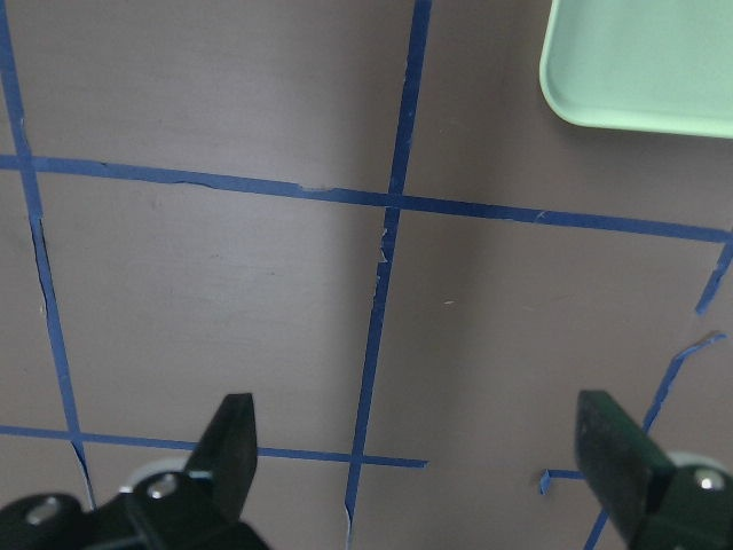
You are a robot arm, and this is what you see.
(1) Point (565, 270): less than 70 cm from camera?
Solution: yes
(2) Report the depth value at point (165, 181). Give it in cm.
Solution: 34.8 cm
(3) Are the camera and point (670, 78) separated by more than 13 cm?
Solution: yes
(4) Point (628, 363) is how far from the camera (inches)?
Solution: 16.6 in
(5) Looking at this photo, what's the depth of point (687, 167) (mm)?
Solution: 349 mm
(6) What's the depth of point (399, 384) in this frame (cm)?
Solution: 42.8 cm
